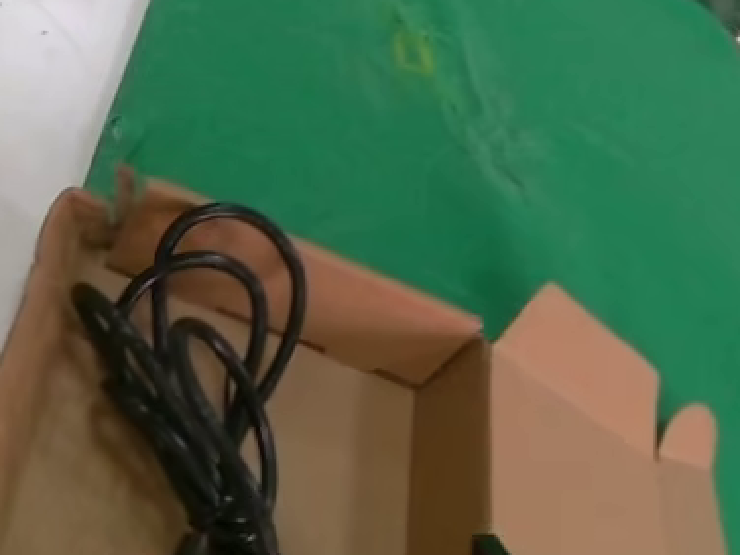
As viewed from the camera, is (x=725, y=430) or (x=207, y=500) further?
(x=725, y=430)

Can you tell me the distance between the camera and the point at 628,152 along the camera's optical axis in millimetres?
622

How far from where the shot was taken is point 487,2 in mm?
609

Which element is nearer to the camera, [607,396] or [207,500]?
[207,500]

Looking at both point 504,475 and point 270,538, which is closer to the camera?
point 270,538

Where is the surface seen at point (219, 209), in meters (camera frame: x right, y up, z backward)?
(-0.062, 0.028, -0.310)

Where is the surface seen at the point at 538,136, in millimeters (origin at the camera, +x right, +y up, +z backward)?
(118, 100, -563)

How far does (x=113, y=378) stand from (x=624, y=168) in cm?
44.2

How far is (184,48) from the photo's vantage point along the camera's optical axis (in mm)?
421

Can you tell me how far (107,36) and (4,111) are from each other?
0.08 metres

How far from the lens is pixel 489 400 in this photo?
0.36 metres

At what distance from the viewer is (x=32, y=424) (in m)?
0.28

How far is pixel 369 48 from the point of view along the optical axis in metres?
0.51

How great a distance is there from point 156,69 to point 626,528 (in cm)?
35.3

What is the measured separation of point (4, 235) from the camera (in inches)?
12.70

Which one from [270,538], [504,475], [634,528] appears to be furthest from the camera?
[634,528]

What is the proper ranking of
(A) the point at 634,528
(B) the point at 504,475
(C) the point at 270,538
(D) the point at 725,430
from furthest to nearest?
1. (D) the point at 725,430
2. (A) the point at 634,528
3. (B) the point at 504,475
4. (C) the point at 270,538

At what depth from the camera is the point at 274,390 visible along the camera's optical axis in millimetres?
355

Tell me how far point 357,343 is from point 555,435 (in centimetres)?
11.2

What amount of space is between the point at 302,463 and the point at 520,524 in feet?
0.33

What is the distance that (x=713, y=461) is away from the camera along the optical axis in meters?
0.50

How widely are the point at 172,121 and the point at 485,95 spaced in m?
0.24

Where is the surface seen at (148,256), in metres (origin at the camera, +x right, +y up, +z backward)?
(-0.096, 0.009, -0.327)
